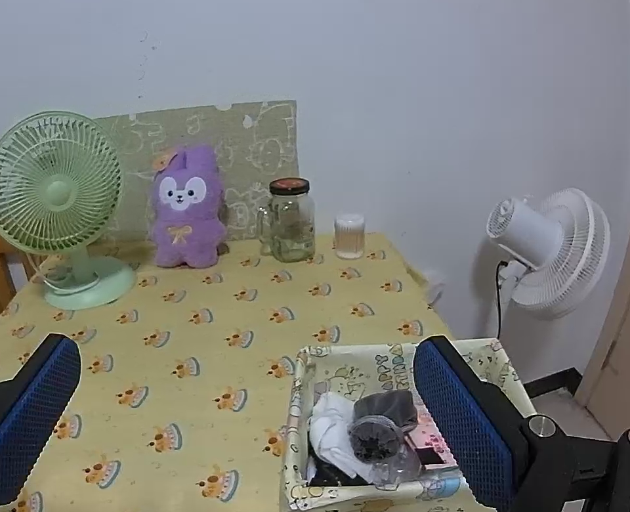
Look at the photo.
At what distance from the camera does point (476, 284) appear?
39.0in
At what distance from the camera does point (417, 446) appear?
11.5in
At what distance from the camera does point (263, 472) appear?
13.4in
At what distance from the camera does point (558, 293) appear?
27.5in
